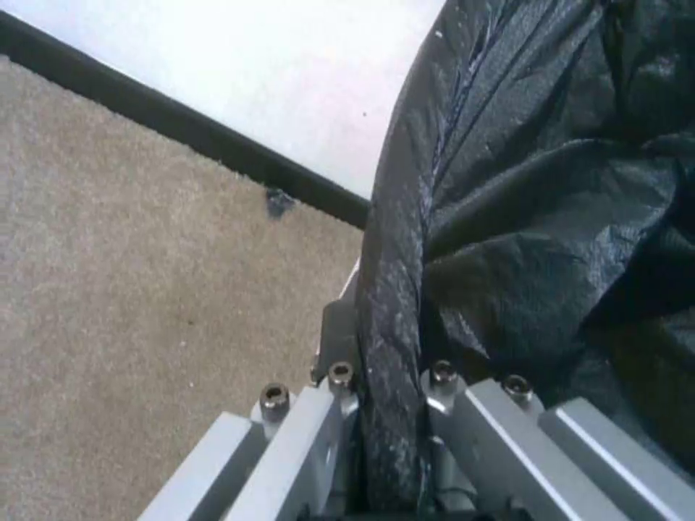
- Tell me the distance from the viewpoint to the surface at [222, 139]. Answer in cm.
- About 51 centimeters.
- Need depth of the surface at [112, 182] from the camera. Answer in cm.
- About 46 centimeters.
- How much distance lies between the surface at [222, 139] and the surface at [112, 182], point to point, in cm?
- About 15 centimeters.
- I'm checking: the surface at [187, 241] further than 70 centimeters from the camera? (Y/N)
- N.
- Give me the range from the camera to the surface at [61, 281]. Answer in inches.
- About 16 inches.
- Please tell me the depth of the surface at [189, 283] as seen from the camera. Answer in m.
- About 0.46 meters.
